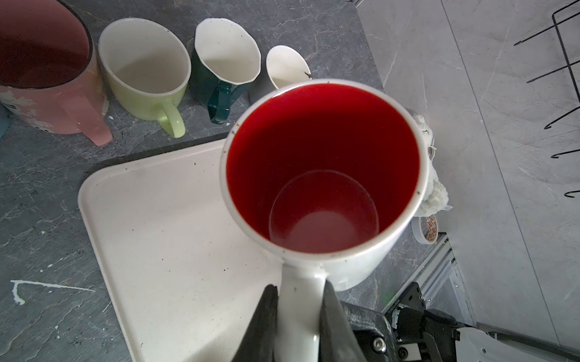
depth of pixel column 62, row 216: 269 millimeters
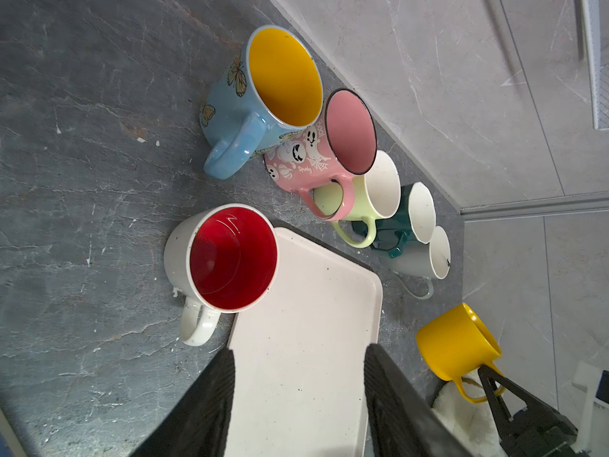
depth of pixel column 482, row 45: 400 millimeters
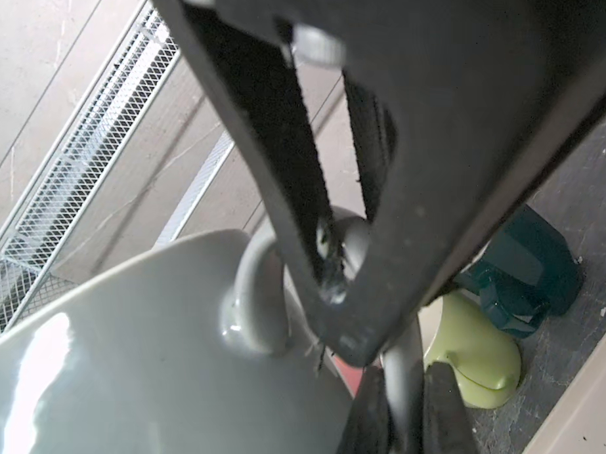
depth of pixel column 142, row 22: 515 millimeters
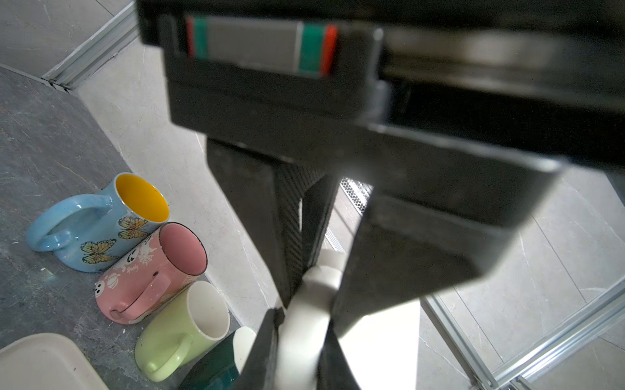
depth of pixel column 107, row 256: 291 millimeters
